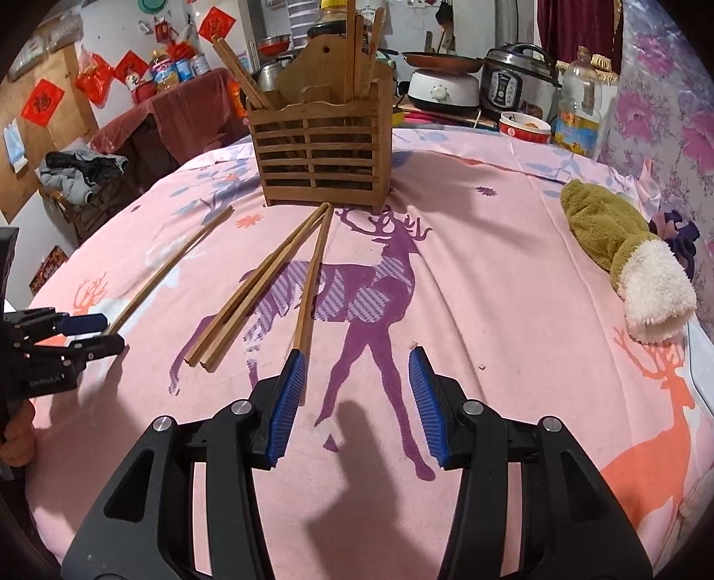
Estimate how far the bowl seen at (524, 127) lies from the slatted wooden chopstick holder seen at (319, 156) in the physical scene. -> Best guess: 44.3cm.
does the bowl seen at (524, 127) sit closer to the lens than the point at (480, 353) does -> Nope.
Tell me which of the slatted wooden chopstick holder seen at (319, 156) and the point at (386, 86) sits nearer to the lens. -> The point at (386, 86) is in front.
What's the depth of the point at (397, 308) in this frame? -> It's about 18.2cm away.
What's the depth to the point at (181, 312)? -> About 19.5cm.
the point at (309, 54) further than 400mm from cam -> Nope.
